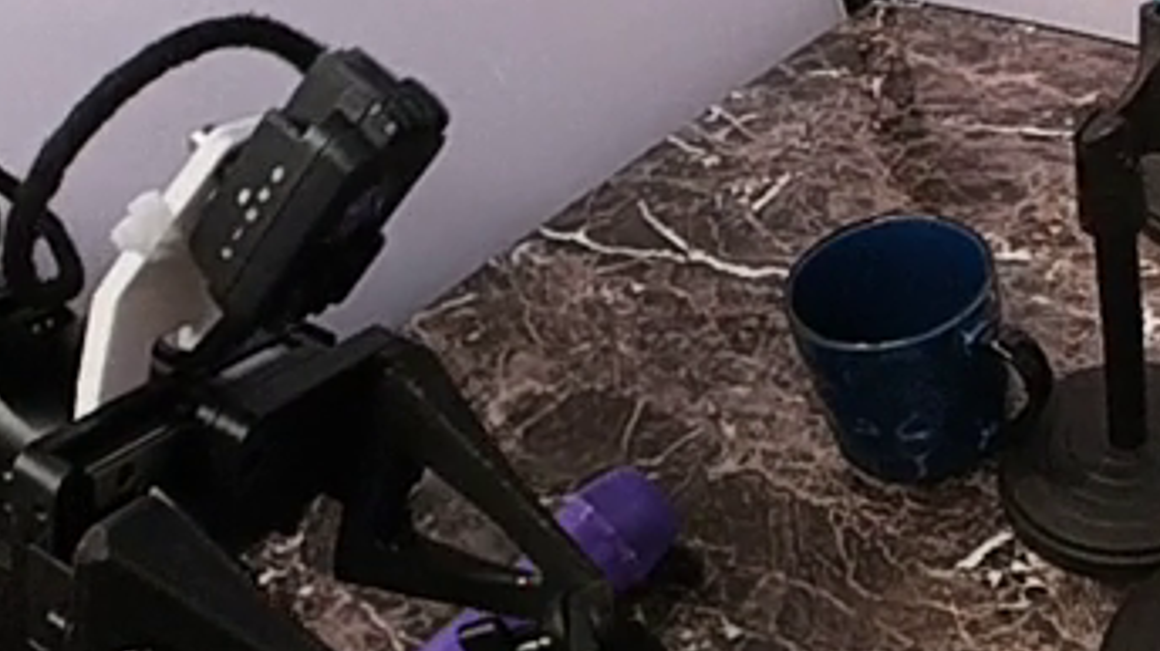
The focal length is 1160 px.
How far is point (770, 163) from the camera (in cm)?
72.3
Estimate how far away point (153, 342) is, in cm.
22.9
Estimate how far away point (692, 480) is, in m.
0.540
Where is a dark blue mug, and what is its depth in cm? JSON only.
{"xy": [918, 359], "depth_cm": 42.9}
